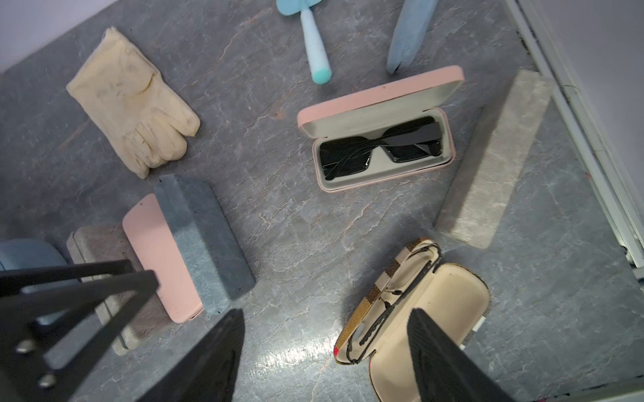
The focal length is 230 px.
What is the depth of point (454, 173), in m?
0.28
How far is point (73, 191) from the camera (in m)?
0.37
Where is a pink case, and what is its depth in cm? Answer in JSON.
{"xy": [148, 233], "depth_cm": 30.4}
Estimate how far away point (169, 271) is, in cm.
29.5
